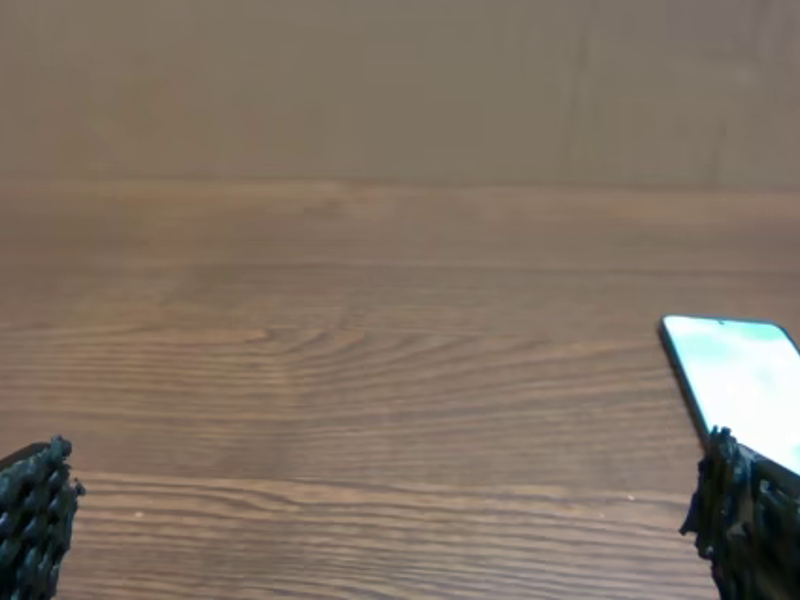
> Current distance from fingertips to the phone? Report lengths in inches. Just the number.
13.1
